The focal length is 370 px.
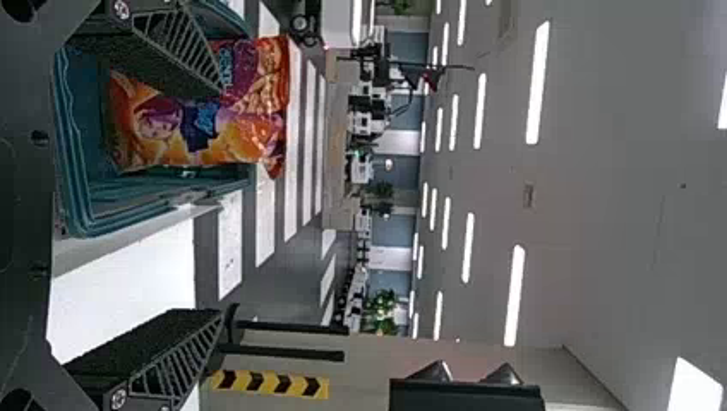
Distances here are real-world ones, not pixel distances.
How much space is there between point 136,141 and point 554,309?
3.673m

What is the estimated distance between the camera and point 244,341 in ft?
9.907

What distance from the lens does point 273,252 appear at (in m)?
3.838

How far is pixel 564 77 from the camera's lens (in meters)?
3.428

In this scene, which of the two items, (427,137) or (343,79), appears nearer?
(343,79)

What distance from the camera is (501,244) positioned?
489.9 cm

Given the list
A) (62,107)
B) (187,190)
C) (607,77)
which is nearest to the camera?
(62,107)

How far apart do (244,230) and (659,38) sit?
311.2cm

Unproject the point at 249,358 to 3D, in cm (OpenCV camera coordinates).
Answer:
(-82.5, 112.4, 267.6)

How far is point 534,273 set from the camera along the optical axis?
381.2cm

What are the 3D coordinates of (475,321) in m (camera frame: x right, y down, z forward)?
(1.745, 1.831, 5.773)

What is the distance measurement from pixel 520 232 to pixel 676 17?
254.0 cm

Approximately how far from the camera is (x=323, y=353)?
2424 millimetres

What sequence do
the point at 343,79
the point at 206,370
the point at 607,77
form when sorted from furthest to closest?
the point at 343,79
the point at 607,77
the point at 206,370

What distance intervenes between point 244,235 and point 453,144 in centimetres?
653.7

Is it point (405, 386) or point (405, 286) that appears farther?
point (405, 286)

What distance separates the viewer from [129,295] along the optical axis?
1.656ft

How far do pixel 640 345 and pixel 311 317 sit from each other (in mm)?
4879

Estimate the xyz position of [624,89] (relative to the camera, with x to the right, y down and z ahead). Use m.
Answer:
(1.812, -0.792, 2.555)

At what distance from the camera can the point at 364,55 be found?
8.480m

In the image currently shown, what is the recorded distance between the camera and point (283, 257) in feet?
13.827

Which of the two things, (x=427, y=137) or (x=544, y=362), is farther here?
(x=427, y=137)

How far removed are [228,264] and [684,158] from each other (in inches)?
114.29
